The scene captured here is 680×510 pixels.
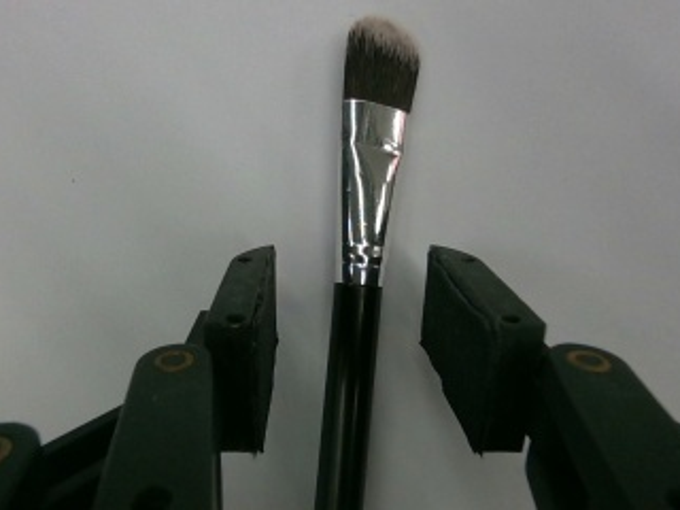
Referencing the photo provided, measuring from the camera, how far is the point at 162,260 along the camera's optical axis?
0.12 m

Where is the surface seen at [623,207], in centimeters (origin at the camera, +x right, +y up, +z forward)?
(7.4, 1.3, 12.5)

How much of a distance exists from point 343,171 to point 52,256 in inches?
3.17

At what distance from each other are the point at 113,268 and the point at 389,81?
0.09 meters

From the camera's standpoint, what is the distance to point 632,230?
0.410ft

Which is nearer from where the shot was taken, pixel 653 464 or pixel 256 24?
pixel 653 464

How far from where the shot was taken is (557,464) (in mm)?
64

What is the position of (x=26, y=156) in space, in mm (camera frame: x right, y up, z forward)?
(-84, 27, 119)

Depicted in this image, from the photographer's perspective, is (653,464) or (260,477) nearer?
(653,464)

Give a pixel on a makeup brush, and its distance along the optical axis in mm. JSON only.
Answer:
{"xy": [370, 160], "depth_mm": 118}

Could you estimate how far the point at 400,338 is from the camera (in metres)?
0.12

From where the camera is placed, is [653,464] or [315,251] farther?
[315,251]

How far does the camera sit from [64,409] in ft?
0.39

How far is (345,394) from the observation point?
0.09m

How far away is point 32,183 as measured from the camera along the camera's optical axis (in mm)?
119

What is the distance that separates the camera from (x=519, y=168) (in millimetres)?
124

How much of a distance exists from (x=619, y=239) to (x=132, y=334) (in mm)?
130

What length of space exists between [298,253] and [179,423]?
0.07 metres
